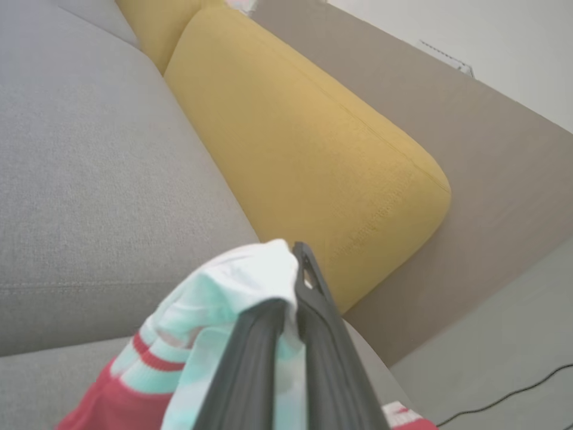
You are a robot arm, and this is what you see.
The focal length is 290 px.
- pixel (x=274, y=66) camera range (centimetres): 70.0
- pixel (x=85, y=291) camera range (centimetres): 34.6
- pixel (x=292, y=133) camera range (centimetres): 60.9
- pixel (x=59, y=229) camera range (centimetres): 35.2
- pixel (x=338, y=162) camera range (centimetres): 54.8
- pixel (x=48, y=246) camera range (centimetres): 33.5
